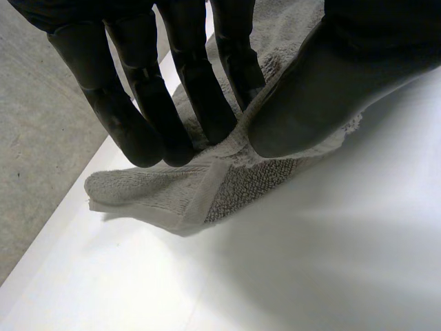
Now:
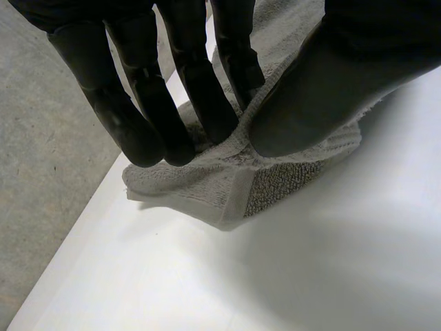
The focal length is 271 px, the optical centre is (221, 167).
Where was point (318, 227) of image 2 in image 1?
[272, 239]
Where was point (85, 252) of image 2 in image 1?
[46, 263]
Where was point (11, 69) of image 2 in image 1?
out of view
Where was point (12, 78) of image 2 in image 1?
out of view
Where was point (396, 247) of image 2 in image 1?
[341, 258]
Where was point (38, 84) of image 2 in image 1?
[2, 86]
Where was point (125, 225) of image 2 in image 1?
[88, 235]
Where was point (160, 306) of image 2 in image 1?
[116, 321]
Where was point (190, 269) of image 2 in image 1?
[148, 282]
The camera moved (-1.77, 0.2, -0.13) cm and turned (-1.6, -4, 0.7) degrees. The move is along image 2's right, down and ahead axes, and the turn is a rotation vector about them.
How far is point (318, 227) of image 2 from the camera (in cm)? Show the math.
Same point in image 1: (272, 239)
Lens distortion: small
Without the rotation = (272, 239) rotated by (1.6, 4, -0.7) degrees = (292, 231)
Shift in x = 292 − 318 = -26 px
Pixels from centre = 292 − 221 = 71 px
Depth = (focal length × move right − pixels from centre × move ahead) ÷ shift = (271 × (-1.77) − 71 × (-0.13)) ÷ (-26) = (-479.67 − (-9.23)) ÷ (-26) = -470.44 ÷ (-26) = 18.1 cm
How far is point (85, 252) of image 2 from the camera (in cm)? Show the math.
Same point in image 1: (46, 263)
Lens distortion: small
Without the rotation = (46, 263) rotated by (1.6, 4, -0.7) degrees = (74, 253)
Shift in x = 74 − 85 = -11 px
Pixels from centre = 74 − 221 = -147 px
Depth = (focal length × move right − pixels from centre × move ahead) ÷ shift = (271 × (-1.77) − (-147) × (-0.13)) ÷ (-11) = (-479.67 − 19.11) ÷ (-11) = -498.78 ÷ (-11) = 45.3 cm
